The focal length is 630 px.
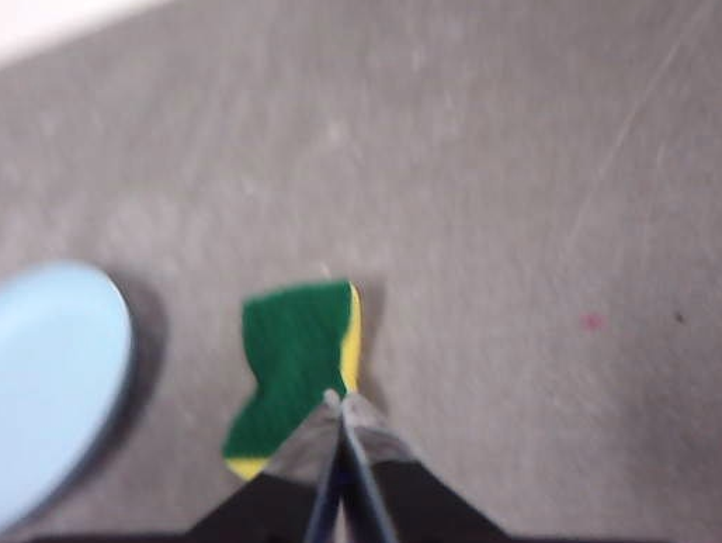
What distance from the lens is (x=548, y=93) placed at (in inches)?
16.04

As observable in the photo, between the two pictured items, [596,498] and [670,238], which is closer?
[596,498]

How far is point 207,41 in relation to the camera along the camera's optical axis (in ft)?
2.039

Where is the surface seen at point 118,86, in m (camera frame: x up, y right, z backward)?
(0.186, -0.244, -0.641)

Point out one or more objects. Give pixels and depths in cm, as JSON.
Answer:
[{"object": "plate", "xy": [2, 398], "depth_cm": 43.1}, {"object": "cloth", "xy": [292, 363], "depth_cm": 32.3}]

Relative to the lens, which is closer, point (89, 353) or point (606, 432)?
point (606, 432)

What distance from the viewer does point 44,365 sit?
435 mm

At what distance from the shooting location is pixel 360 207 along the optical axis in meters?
0.415

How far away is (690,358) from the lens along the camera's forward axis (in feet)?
0.936

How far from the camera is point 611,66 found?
1.312 feet

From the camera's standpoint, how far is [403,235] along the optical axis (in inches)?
15.24

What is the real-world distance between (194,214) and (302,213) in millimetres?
97

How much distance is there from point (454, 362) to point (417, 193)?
0.123 meters

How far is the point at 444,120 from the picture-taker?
430 millimetres

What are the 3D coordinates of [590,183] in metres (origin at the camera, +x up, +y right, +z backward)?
(0.049, 0.127, -0.357)

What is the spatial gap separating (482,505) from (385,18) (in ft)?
1.300

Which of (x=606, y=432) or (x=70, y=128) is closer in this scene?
(x=606, y=432)

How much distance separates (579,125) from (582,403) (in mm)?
175
